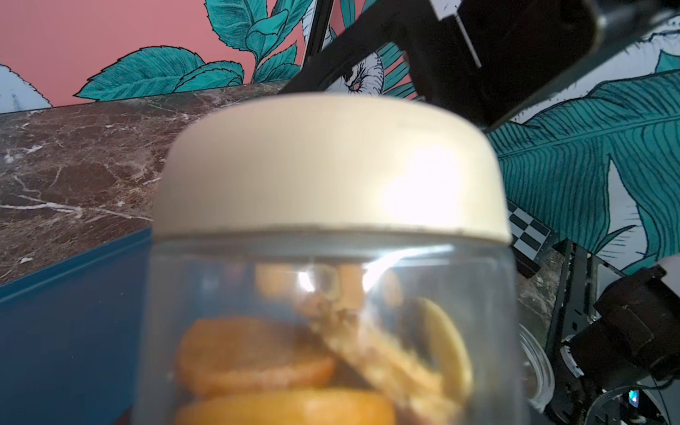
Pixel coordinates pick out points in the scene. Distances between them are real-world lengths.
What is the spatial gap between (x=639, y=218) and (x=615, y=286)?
333mm

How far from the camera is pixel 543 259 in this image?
515 mm

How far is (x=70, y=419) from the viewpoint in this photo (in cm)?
22.0

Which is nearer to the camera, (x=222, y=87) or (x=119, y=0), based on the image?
(x=119, y=0)

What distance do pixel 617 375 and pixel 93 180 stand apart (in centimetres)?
64.6

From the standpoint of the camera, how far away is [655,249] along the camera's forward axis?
22.36 inches

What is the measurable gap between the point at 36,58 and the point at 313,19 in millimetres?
598

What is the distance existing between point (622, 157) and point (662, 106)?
8.4 centimetres

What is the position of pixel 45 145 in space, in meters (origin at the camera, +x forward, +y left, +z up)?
(0.391, 0.389, 0.083)

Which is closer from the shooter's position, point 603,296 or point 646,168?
point 603,296

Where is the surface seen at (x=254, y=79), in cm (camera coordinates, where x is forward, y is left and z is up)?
(77.3, 21.9, 31.7)

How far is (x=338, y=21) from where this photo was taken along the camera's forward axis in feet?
2.609

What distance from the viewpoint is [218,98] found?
620mm

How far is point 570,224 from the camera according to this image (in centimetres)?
62.7

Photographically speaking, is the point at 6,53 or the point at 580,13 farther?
the point at 6,53

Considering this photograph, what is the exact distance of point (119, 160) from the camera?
0.417 meters

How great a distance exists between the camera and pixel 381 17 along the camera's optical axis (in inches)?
4.27
